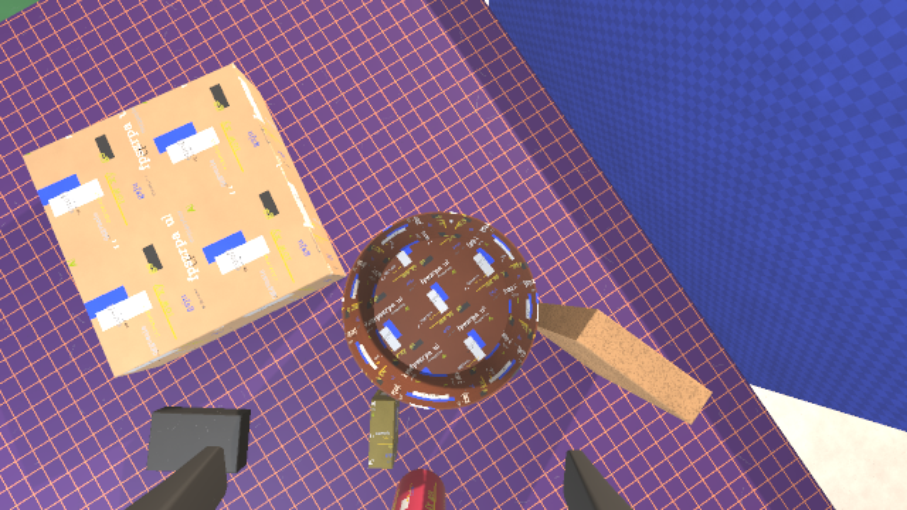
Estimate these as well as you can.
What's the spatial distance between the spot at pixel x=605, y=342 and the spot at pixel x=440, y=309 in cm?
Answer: Approx. 21 centimetres.
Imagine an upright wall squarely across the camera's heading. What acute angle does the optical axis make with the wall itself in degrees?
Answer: Approx. 5 degrees.
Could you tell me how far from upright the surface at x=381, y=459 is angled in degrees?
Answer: Approx. 90 degrees.
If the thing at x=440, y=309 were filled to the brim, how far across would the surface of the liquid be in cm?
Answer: Approx. 17 centimetres.
